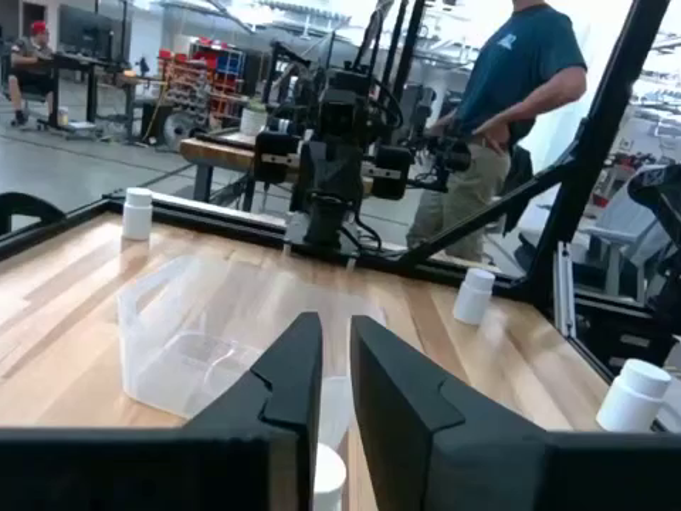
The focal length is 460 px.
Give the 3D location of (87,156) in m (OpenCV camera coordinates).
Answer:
(-2.466, -0.962, 4.250)

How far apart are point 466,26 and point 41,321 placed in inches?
169.72

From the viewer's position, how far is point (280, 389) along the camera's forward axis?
68 mm

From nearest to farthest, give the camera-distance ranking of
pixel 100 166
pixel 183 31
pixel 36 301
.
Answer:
1. pixel 36 301
2. pixel 100 166
3. pixel 183 31

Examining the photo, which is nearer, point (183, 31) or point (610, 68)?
point (610, 68)

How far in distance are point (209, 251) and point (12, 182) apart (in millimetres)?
3322

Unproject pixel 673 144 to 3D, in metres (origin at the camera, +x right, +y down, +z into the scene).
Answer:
(2.515, -0.846, 3.715)

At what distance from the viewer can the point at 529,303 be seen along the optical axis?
0.795 meters

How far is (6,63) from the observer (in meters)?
4.420

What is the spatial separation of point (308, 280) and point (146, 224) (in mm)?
259

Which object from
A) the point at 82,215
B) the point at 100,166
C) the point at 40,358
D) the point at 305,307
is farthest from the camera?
the point at 100,166

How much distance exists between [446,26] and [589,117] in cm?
376.8

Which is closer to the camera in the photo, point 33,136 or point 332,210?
point 332,210

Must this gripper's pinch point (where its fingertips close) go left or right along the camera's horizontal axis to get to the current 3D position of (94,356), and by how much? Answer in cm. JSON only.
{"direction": "left", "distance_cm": 21.8}

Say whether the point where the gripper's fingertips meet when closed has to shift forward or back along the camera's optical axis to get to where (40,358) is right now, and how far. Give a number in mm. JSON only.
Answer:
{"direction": "forward", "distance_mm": 256}

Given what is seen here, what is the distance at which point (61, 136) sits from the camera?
4555 mm

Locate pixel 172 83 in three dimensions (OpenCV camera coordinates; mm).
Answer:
(-1620, -1659, 4284)

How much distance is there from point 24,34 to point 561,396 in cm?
565.0

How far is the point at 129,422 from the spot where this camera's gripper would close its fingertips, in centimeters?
28.7

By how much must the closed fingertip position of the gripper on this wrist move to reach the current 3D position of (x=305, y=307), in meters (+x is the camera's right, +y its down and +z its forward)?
(-0.045, 0.046, 0.474)

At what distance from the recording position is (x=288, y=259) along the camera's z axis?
743 mm

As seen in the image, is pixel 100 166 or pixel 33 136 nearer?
pixel 100 166

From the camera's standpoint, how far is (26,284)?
47.0 centimetres

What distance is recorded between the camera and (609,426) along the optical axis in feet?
1.567

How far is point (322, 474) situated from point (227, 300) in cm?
34.6

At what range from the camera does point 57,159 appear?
12.915ft

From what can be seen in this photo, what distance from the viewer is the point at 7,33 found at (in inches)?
170.39
